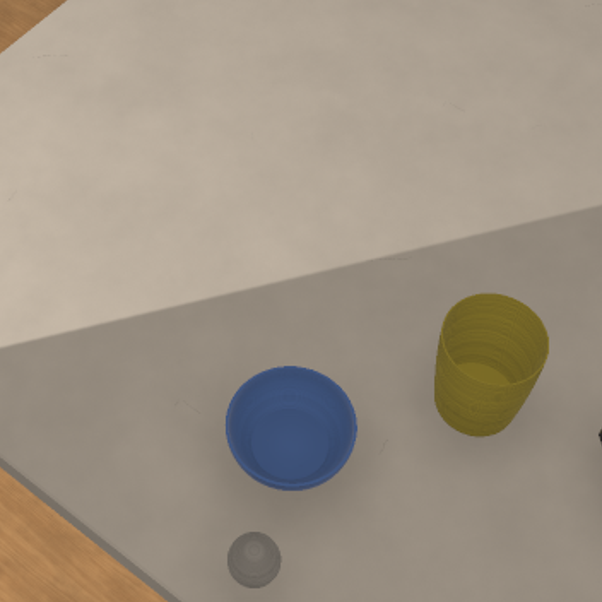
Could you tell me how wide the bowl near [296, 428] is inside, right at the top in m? 0.090
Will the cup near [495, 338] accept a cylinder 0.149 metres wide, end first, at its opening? no
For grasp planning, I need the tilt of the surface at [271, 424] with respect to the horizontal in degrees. 1
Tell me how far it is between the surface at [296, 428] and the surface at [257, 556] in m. 0.114
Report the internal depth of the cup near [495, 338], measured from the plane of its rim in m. 0.088
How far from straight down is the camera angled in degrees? 32
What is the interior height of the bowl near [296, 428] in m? 0.031
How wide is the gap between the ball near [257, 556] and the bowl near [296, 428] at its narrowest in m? 0.032
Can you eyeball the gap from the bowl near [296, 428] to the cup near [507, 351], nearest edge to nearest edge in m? 0.065
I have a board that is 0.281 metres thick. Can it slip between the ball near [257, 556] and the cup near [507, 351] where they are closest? no
